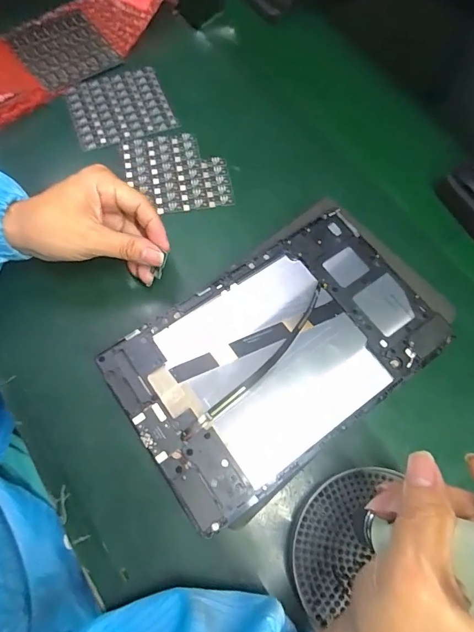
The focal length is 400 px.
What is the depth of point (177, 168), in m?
0.395
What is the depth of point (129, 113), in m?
0.421
